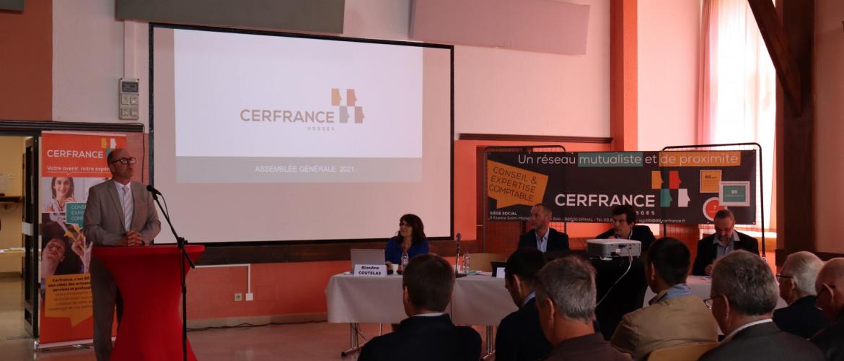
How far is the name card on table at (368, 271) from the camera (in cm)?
582.4
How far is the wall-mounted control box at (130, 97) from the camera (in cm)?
700.0
